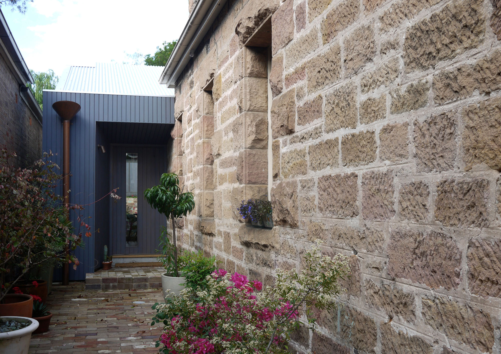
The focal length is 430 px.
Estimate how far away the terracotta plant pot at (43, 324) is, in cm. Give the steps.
Edges: (47, 311), (47, 331)
Physical size ≈ 22.9 cm
Apparent size = 331 - 311 = 20 px
Depth = focal length × physical size / apparent size = 430 × 22.9 / 20 = 492.4 cm
